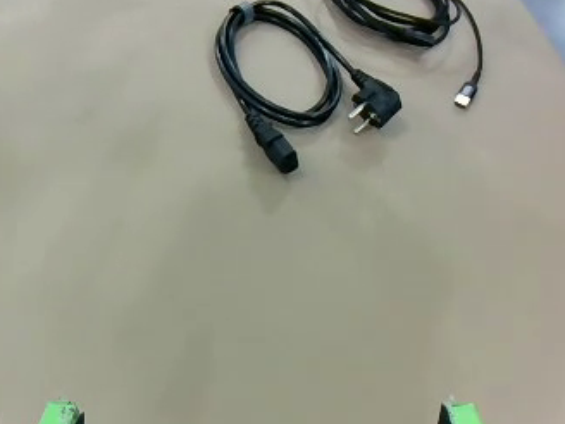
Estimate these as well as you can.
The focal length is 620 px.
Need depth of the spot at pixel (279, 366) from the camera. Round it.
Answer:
Approximately 16 in
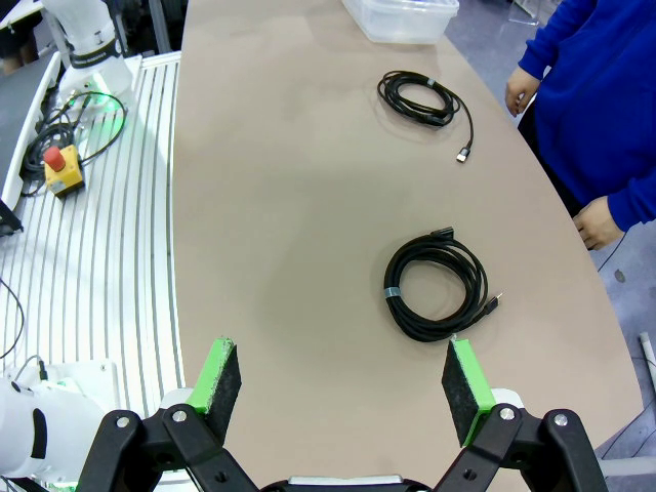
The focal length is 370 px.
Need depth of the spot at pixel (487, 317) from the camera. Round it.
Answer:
Approximately 17 in
